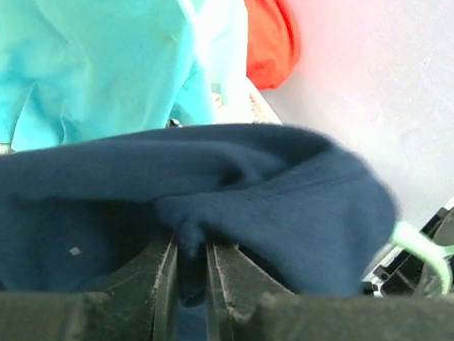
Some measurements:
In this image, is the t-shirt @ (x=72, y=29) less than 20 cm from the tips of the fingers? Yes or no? No
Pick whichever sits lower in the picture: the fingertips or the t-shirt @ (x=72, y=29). The fingertips
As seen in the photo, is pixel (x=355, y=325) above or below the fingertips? Below
